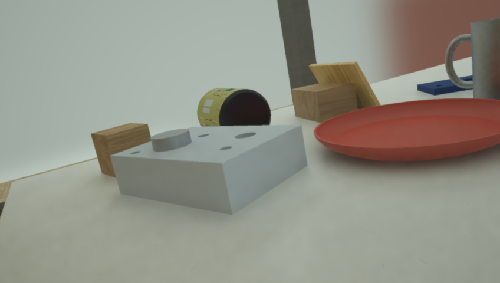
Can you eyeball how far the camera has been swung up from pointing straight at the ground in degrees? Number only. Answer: 77
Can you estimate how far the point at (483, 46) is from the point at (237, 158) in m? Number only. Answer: 0.345
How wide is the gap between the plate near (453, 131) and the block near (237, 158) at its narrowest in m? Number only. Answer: 0.019
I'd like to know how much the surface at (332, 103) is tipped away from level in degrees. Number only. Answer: 90
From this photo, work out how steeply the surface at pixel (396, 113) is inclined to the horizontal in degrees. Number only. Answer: 35
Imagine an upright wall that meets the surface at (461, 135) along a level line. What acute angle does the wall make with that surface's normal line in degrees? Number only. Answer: 0
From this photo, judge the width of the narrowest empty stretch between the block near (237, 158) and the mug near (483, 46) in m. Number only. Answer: 0.255
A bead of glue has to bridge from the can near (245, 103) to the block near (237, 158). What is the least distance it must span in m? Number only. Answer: 0.031
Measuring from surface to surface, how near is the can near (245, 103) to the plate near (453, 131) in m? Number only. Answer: 0.078
